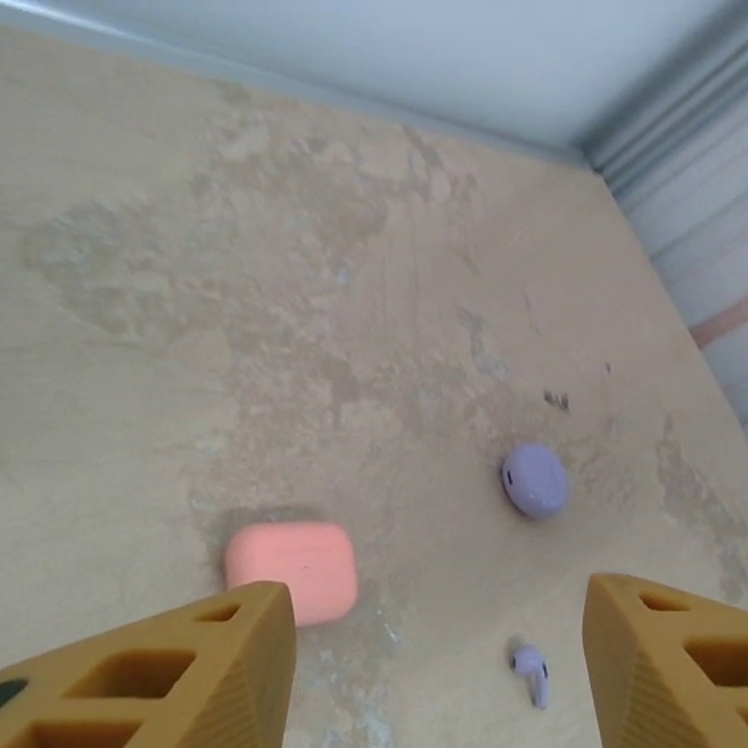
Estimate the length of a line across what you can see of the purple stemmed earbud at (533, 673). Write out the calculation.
True size ≈ 3.1 cm
Edge pixels: (517, 646), (548, 696)
Size in pixels = √((548 − 517)² + (696 − 646)²) = 59 px
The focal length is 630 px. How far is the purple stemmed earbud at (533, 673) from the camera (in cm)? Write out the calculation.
Distance from the camera = focal length × true size / size in pixels = 630 × 3.1 / 59 = 33.1 cm
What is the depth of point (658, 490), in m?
0.53
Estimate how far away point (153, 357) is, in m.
0.30
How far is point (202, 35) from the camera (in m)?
0.49
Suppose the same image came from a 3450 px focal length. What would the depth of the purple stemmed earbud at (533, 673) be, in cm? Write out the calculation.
Distance from the camera = focal length × true size / size in pixels = 3450 × 3.1 / 59 = 181.3 cm
